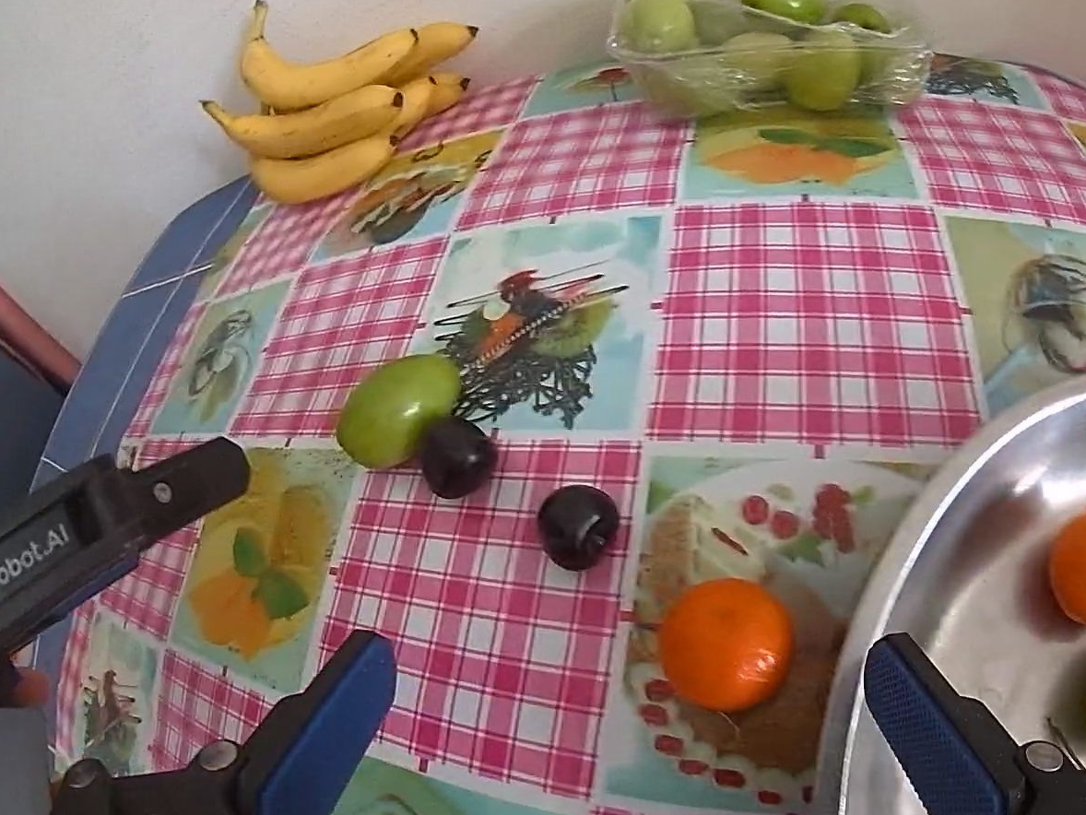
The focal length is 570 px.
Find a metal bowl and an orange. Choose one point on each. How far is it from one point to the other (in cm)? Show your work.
Metal bowl: pixel (1001, 532), depth ≈ 15.0 cm
Orange: pixel (725, 640), depth ≈ 13.9 cm
Offset in the image plane ≈ 9.6 cm
Depth offset = 15.0 − 13.9 = 1.1 cm
Distance = √(offset in the image plane² + depth offset²) = √(9.6² + 1.1²) = 9.7 cm
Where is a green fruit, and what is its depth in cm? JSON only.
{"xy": [386, 411], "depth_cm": 20.4}
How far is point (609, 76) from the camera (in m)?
0.339
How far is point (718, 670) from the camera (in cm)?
13.8
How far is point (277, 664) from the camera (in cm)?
20.2
